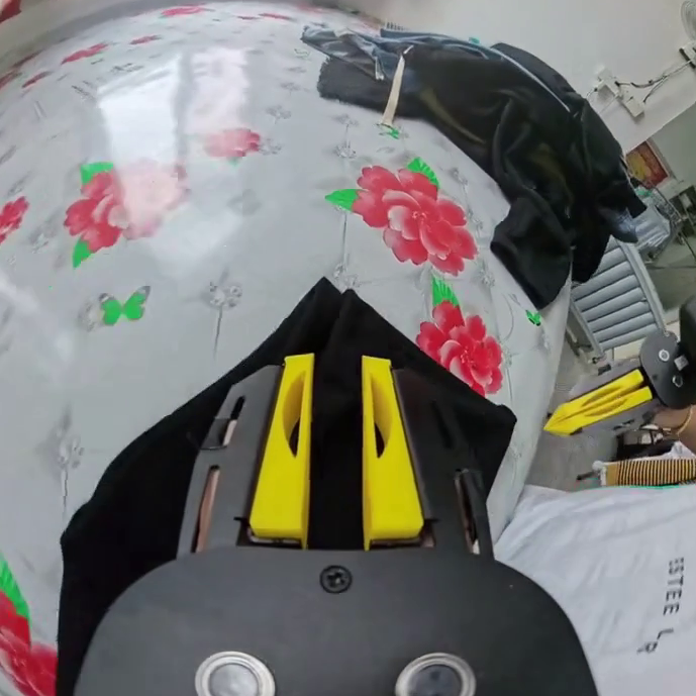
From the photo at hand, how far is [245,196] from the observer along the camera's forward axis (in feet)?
1.018

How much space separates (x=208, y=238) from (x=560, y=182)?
768mm

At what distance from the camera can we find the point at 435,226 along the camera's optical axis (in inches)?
16.19

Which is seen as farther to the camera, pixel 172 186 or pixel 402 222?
pixel 402 222

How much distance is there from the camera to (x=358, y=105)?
483mm

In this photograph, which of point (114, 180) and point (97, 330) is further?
point (114, 180)

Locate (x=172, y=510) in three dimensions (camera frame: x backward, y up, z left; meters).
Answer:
(-0.177, -0.128, 0.140)

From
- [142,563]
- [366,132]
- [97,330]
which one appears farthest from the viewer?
[366,132]

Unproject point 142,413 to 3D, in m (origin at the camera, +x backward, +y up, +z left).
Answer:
(-0.196, -0.053, 0.170)

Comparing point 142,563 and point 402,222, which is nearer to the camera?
point 142,563

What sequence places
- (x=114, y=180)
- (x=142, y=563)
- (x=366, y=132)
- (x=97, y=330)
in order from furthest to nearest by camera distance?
(x=366, y=132), (x=114, y=180), (x=97, y=330), (x=142, y=563)

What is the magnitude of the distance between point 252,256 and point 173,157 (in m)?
0.207

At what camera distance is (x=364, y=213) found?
0.368m

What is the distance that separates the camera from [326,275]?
1.019 feet

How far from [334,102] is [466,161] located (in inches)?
12.43

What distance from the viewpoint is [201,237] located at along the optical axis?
0.886 ft

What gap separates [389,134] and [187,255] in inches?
18.21

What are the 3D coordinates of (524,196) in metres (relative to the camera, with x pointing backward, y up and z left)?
(-0.503, 0.333, -0.385)

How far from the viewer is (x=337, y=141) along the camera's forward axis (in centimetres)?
42.0

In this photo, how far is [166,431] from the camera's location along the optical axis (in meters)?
0.195

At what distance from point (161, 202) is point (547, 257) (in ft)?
2.155

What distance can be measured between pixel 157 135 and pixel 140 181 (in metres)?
0.112

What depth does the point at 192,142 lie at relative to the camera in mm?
310
